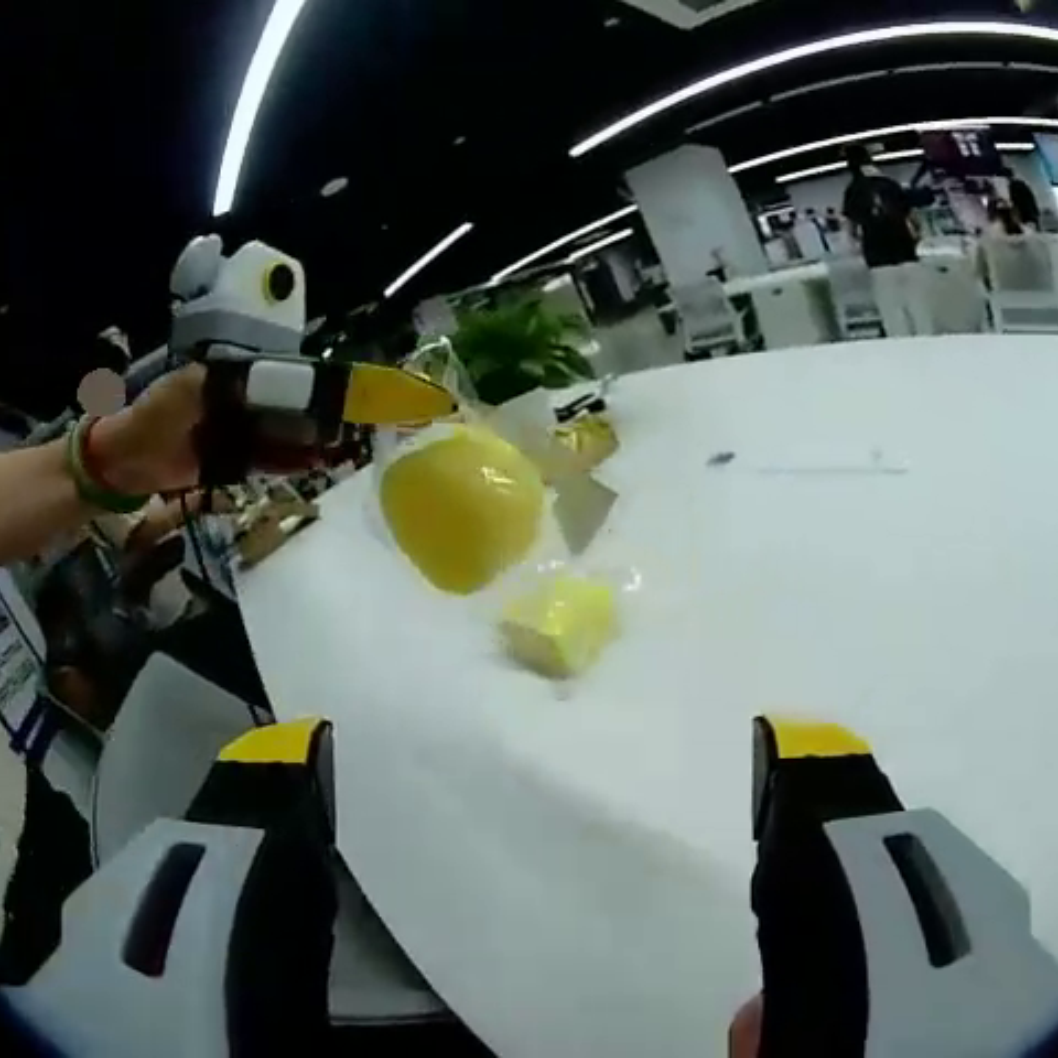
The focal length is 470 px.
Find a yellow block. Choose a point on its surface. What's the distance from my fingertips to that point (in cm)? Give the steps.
Where the fingertips would meet: pixel (580, 711), depth ~ 12.8 cm
Yellow block: pixel (461, 505), depth ~ 20.9 cm
Forward = object depth - fingertip depth = 20.9 - 12.8 = 8.1 cm
Right of the fingertips ~ -4.7 cm
Down from the fingertips ~ -6.2 cm
Total distance = sqrt(forward**2 + right**2 + down**2) = sqrt(8.1**2 + (-4.7)**2 + (-6.2)**2) = 11.2 cm
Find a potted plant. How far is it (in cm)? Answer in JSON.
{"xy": [519, 342], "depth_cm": 82.9}
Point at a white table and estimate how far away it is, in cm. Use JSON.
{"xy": [891, 574], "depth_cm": 28.7}
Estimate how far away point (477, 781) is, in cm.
29.5
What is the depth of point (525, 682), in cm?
37.5
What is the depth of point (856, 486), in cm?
40.3
